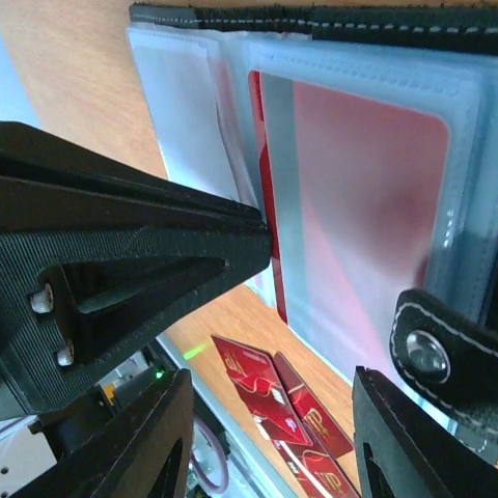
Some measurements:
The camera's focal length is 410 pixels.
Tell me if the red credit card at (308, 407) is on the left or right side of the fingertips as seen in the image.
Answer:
Right.
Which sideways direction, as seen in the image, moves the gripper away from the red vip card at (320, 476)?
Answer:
Left.
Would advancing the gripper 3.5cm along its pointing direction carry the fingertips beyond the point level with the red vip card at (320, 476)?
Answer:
No.
